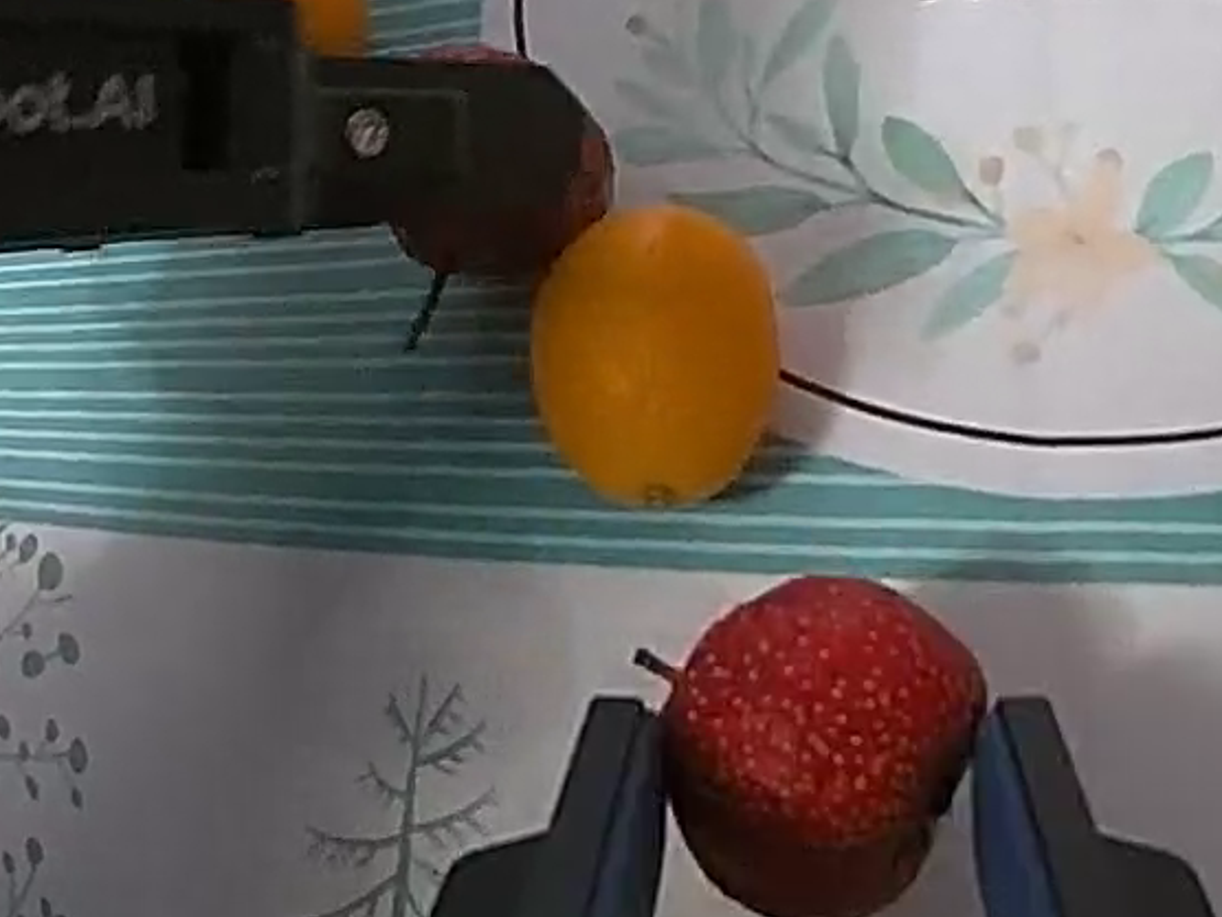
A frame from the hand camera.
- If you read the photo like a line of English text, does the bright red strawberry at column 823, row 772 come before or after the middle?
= after
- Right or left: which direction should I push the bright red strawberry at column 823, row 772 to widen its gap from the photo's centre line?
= right
